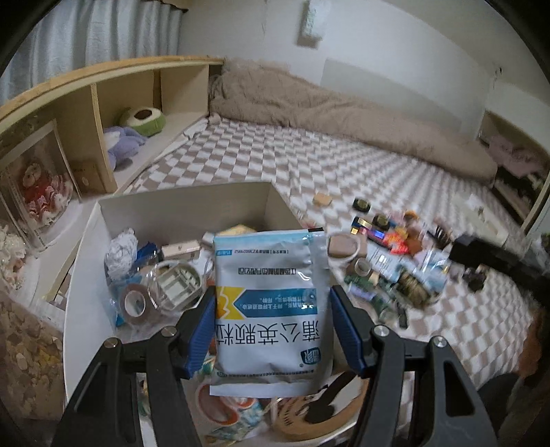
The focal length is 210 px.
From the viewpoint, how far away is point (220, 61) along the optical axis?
2.605 feet

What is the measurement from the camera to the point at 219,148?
2.040ft

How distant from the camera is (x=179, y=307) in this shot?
21.9cm

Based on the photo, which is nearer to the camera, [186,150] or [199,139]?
[186,150]

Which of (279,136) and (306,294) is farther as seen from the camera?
(279,136)

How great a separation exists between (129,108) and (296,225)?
2.622ft

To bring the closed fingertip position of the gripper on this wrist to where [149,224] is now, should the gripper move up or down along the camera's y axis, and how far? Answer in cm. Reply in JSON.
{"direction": "up", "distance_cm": 5.3}

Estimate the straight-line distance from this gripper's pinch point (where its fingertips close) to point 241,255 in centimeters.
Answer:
3.3

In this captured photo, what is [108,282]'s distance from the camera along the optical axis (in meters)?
0.211

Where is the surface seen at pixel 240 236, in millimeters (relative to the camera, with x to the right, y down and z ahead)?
(-19, 0, 121)

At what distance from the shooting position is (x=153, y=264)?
0.835 feet

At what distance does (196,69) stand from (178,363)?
1053 millimetres

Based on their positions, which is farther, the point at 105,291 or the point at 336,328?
the point at 105,291

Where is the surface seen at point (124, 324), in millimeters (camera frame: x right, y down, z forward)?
(-196, 117, 211)

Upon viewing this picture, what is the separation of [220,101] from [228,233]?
0.817 m

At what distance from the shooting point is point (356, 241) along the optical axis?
1.268ft

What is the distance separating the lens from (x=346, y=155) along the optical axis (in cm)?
76.3

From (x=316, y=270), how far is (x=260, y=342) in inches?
1.97

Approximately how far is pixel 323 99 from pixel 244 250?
1.070 metres

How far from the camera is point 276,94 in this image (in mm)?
815

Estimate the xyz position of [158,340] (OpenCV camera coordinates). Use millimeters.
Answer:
(-45, 41, 67)

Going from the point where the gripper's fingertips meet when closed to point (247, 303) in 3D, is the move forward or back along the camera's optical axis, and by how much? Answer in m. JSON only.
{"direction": "back", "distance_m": 0.024}

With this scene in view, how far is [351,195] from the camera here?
567 mm

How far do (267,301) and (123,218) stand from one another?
0.859 feet

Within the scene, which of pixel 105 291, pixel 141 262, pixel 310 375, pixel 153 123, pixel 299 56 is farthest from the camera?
pixel 299 56

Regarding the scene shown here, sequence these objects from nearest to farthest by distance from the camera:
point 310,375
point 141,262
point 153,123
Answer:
point 310,375, point 141,262, point 153,123

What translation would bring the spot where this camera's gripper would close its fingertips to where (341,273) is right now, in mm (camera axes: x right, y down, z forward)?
(122, 32, 228)
